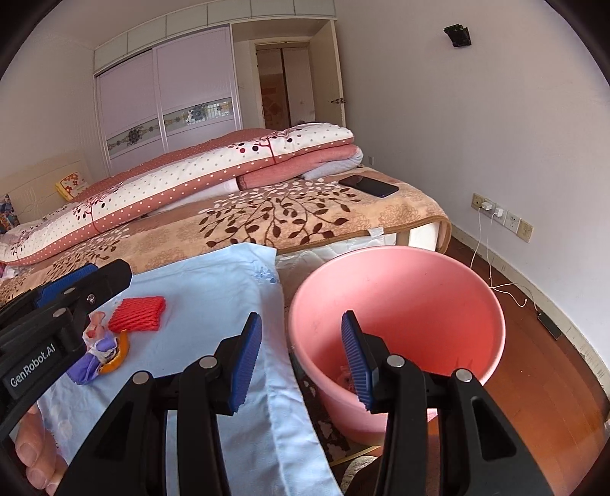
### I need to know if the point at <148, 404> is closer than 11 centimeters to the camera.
Yes

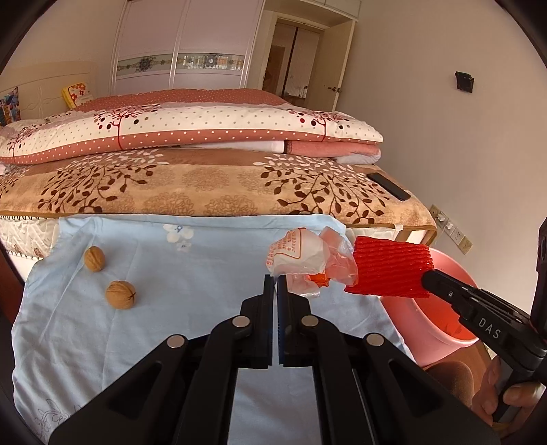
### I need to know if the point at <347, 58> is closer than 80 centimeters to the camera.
No

